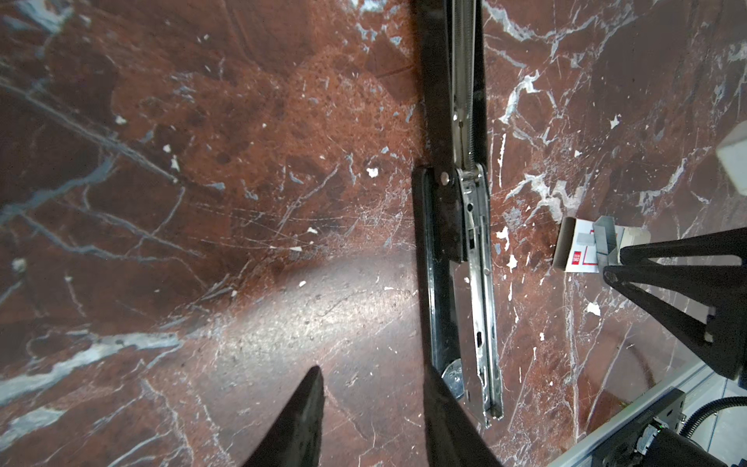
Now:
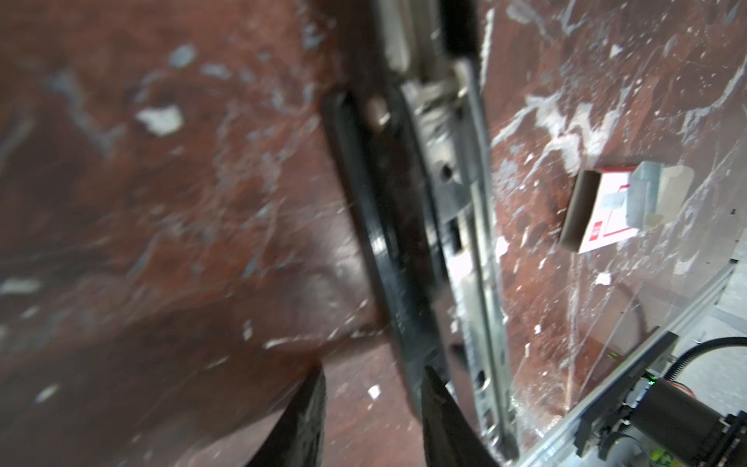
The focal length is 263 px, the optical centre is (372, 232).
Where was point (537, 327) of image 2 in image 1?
[541, 334]
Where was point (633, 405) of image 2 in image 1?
[643, 452]
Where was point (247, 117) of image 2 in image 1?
[400, 173]
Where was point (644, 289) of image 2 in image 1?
[635, 331]
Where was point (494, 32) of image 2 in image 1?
[506, 143]
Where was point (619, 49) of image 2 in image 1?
[579, 153]
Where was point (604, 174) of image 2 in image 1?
[577, 219]
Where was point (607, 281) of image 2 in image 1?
[597, 312]
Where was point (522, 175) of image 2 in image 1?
[524, 218]
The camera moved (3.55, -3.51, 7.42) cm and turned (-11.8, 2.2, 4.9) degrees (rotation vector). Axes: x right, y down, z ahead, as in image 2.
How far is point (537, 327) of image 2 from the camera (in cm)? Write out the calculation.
Same point in image 1: (541, 334)
Lens distortion: small
Without the rotation = (541, 334) rotated by (11.8, -2.2, -4.9) degrees = (524, 261)
Shift in y = 261 - 327 = -66 px
Pixels from centre = 261 - 232 = 29 px
Depth = (focal length * move down - pixels from centre * move ahead) / shift = (263 * (-3.51) - 29 * 7.42) / (-66) = (-923.13 - 215.18) / (-66) = -1138.31 / (-66) = 17.2 cm
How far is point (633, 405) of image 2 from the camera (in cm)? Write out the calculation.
Same point in image 1: (643, 452)
Lens distortion: small, but non-square pixels can throw off triangulation
Estimated depth ≈ 30.0 cm
